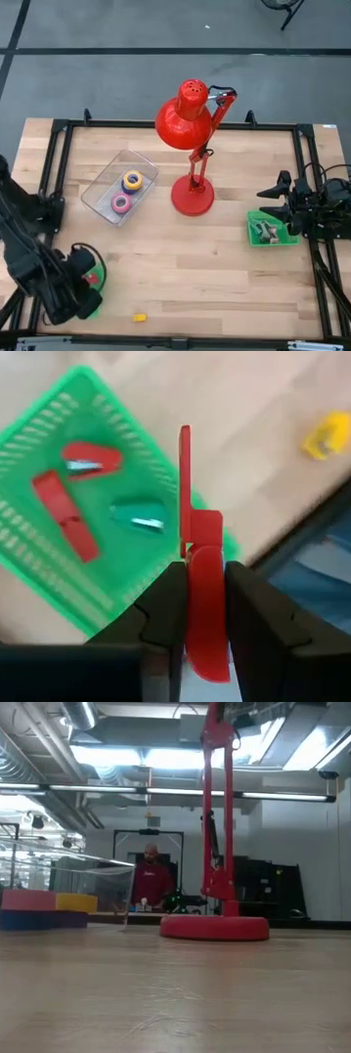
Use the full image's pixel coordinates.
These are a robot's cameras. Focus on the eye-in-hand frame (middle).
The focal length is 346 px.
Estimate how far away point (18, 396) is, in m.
0.23
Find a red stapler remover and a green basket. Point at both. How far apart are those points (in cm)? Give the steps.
Red stapler remover: pixel (91, 457), depth ≈ 23.9 cm
Green basket: pixel (19, 514), depth ≈ 24.7 cm
Gap in the image plane ≈ 6.7 cm
Depth gap = 24.7 - 23.9 = 0.8 cm
Distance = √(gap in the image plane² + depth gap²) = √(6.7² + 0.8²) = 6.7 cm
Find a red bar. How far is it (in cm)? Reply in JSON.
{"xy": [64, 516], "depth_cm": 24.9}
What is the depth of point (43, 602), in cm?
27.9
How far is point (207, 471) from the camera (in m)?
0.28
